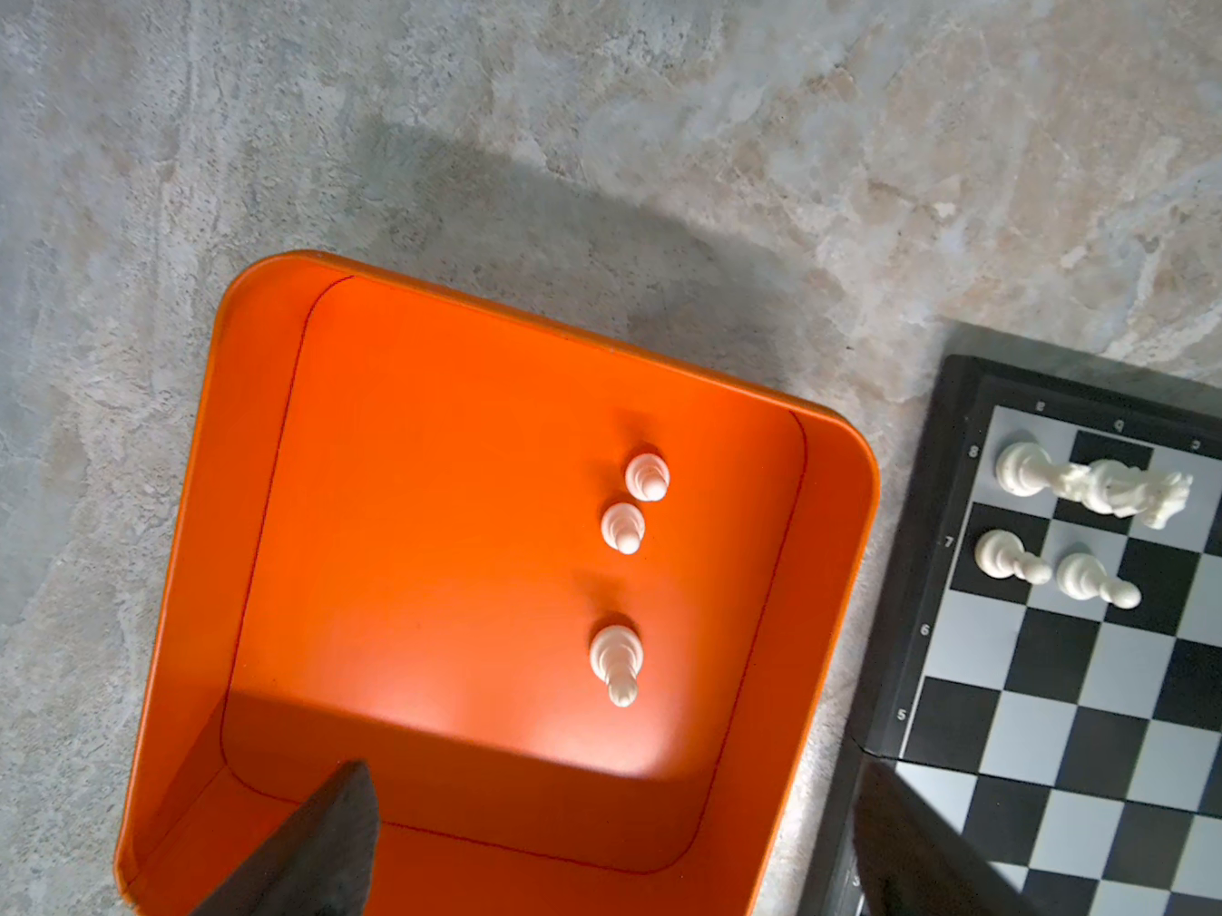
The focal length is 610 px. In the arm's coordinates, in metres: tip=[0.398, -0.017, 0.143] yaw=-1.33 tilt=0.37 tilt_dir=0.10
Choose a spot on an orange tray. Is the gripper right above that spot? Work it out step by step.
Orange tray: pixel (198, 493)
Spot straight below the gripper: (588, 548)
Offset right in the picture ≈ -0.106 m
Offset up in the picture ≈ 0.030 m
Picture right, in the arm's axes = (cos(yaw), sin(yaw)) = (cos(-1.33), sin(-1.33)) = (0.238, -0.971)
Picture up, in the arm's axes = (-sin(yaw), cos(yaw)) = (0.971, 0.238)
Move = offset right · picture right + offset up · picture up = -0.106 · (0.238, -0.971) + 0.030 · (0.971, 0.238) = (0.004, 0.110) m
Goal = tip + move = (0.398, -0.017) + (0.004, 0.110) = (0.402, 0.093) m
Length of the move = √(0.004² + 0.110²) = 0.110 m
Lined up (within 0.02 m)? 0.110 ≥ 0.02, so no
